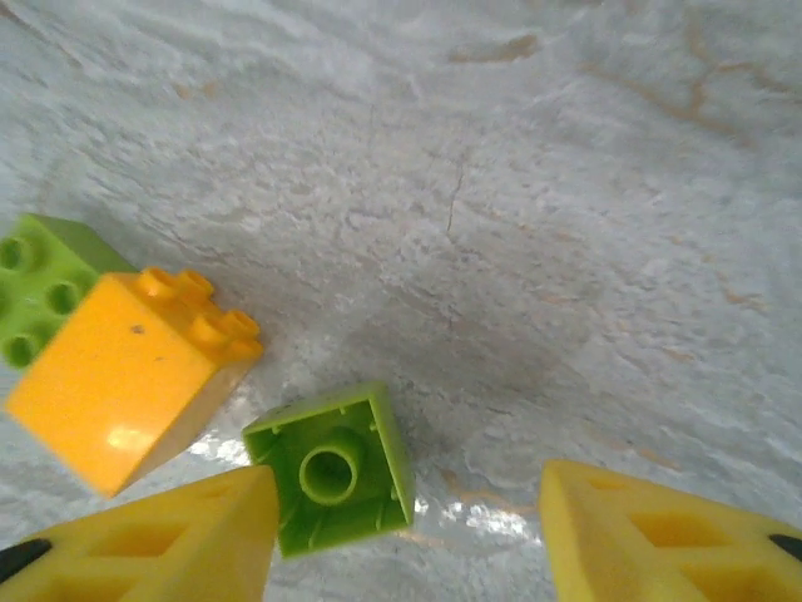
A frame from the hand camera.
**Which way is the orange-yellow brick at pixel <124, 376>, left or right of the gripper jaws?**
Left.

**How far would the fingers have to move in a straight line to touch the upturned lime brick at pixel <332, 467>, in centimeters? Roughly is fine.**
It measures 3cm.

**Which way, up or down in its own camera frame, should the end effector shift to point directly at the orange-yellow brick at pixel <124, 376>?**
Move up in the image.

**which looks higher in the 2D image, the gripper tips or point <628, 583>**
The gripper tips are higher in the 2D image.

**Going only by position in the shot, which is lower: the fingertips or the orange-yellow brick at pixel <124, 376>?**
In the shot, the fingertips appear lower than the orange-yellow brick at pixel <124, 376>.

